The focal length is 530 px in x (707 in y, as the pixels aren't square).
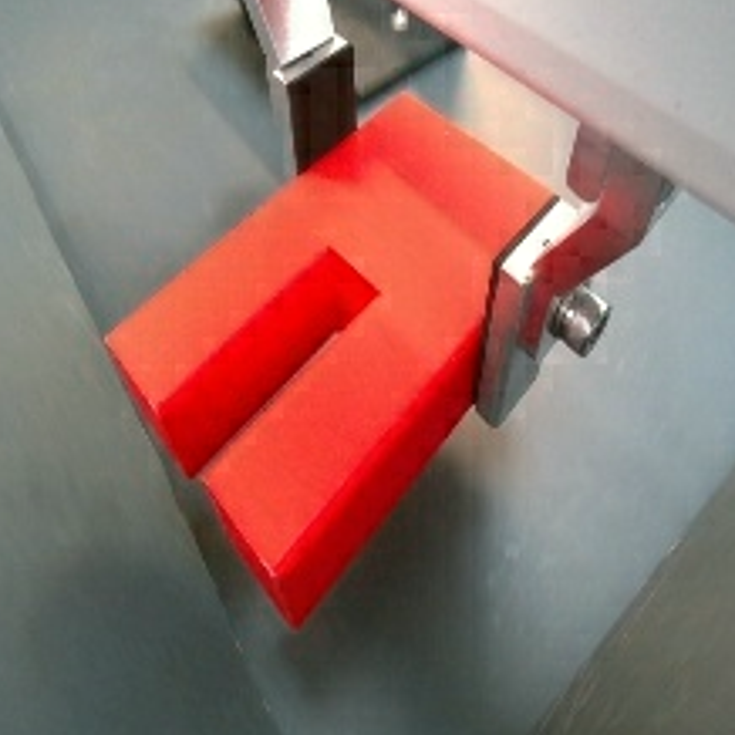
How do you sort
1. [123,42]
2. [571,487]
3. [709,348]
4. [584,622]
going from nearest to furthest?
[584,622], [571,487], [709,348], [123,42]

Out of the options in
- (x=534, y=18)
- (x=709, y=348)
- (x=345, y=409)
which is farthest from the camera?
(x=709, y=348)

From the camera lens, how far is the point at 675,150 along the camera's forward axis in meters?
0.062

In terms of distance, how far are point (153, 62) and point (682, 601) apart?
12.63 inches

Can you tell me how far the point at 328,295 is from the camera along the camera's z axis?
149 mm

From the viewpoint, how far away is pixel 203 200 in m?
0.242

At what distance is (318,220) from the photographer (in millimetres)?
148

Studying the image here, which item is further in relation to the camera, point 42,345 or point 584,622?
point 42,345

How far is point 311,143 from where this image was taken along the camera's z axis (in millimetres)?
162

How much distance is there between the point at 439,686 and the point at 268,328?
0.275 ft

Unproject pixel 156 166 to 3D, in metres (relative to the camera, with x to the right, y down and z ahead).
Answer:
(-0.101, -0.072, 0.256)

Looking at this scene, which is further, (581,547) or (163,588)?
(581,547)

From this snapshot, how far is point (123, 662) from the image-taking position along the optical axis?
0.113 meters

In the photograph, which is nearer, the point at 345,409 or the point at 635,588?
the point at 345,409

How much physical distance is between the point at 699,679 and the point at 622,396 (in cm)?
8.5

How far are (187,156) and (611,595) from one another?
0.231 metres

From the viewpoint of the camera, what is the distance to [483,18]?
77 millimetres

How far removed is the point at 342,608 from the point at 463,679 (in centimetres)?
3.6

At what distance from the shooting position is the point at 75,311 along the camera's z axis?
18.9cm

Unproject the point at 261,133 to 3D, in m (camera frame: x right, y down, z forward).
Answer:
(-0.053, -0.087, 0.266)

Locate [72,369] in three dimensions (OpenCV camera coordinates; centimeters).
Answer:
(-9.3, 0.0, 16.8)

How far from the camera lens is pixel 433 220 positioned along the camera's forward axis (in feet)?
0.479
